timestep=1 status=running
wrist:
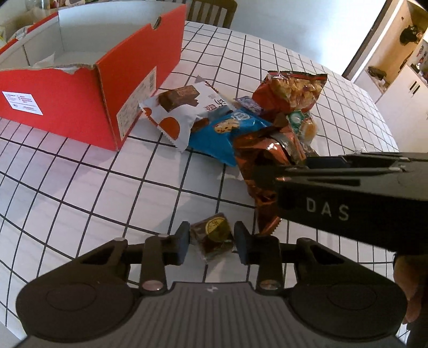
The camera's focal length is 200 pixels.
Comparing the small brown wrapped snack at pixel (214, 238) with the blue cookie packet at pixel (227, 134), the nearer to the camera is the small brown wrapped snack.
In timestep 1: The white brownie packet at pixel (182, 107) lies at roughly 19.7 cm from the camera.
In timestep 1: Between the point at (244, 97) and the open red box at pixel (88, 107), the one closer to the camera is the open red box at pixel (88, 107).
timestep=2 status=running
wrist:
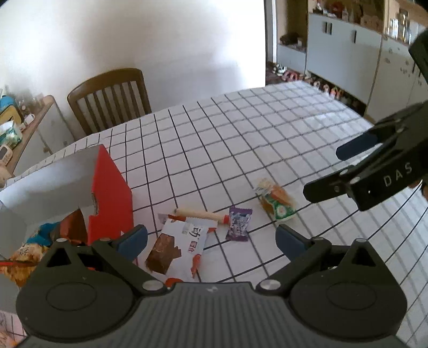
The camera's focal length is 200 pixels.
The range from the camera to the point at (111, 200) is 21.5 cm.
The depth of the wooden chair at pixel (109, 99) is 90.0 cm.
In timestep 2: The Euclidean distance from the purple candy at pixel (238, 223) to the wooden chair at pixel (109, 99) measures 98.8 cm.
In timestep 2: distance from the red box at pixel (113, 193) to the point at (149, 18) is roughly 94.6 cm
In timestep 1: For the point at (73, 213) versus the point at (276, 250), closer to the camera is the point at (276, 250).
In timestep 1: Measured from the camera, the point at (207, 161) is 20.8 cm away.
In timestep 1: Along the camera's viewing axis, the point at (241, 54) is 34.7 cm out.
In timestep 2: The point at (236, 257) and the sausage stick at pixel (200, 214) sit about 7.4 cm from each other.
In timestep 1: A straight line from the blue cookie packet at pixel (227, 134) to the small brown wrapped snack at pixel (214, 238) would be 9.7 cm long.
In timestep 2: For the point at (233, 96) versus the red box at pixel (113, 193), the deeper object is the point at (233, 96).
